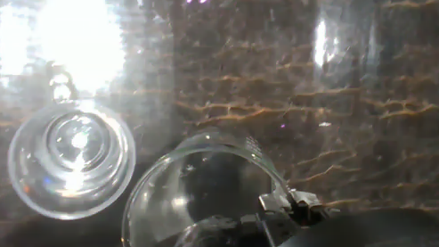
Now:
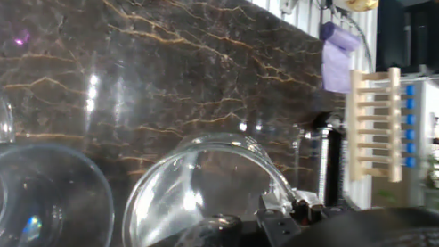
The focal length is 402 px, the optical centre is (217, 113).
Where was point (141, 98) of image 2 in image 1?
[223, 52]
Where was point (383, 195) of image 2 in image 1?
out of view
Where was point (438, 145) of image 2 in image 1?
out of view
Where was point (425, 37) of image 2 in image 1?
out of view
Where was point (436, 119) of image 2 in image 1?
out of view
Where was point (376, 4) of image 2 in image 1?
out of view
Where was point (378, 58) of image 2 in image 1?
out of view
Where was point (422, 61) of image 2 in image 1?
out of view
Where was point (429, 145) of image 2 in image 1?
out of view
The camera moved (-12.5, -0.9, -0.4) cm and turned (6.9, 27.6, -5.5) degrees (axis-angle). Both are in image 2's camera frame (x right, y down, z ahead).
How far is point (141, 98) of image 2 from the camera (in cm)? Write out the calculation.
In image 1: (223, 52)
Lens distortion: small
Without the rotation = (223, 52) rotated by (-6.9, -27.6, 5.5) degrees = (20, 88)
Disparity in x = 20 − 141 = -121 px
Pixels from centre = 20 − 217 = -197 px
Depth = (focal length × move right − pixels from centre × move ahead) ÷ disparity = (402 × (-12.5) − (-197) × (-0.4)) ÷ (-121) = (-5025 − 78.8) ÷ (-121) = -5103.8 ÷ (-121) = 42.2 cm
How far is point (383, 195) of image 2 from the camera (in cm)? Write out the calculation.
In image 1: out of view, so can't triangulate
Estimated depth ≈ 206.7 cm
